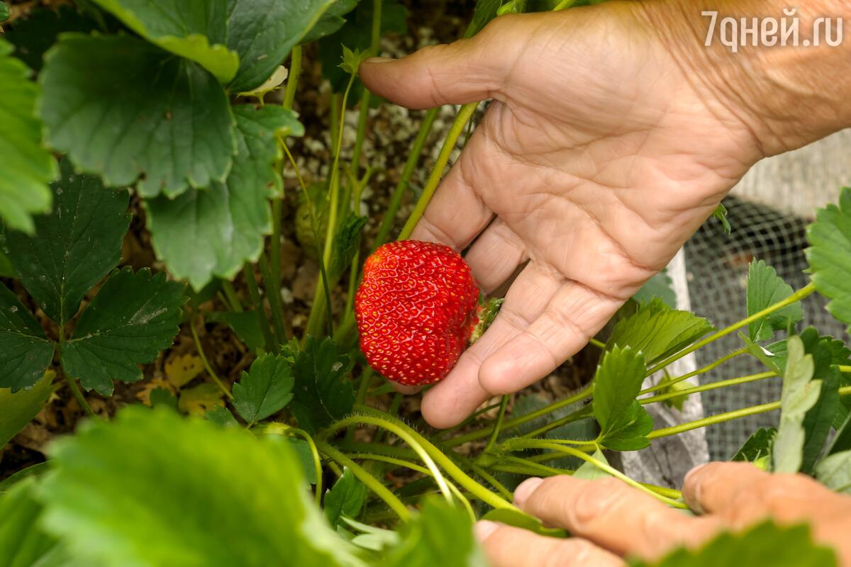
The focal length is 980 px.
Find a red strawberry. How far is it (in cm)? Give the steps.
Pixel: (416, 310)
Edge pixels: (409, 385), (421, 242)
Size in the image = √((421 - 409)² + (385 - 242)²) = 144 px
True size ≈ 5.2 cm
Distance = focal length · true size / size in the image = 980 · 5.2 / 144 = 35.4 cm
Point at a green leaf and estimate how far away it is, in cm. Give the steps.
Pixel: (136, 115)
Edge pixels: (44, 69), (230, 161)
Size in the image = √((230 - 44)² + (161 - 69)²) = 208 px
True size ≈ 5.4 cm
Distance = focal length · true size / size in the image = 980 · 5.4 / 208 = 25.4 cm
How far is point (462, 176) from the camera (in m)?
0.39
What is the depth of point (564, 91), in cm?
35.1
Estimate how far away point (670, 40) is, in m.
0.36
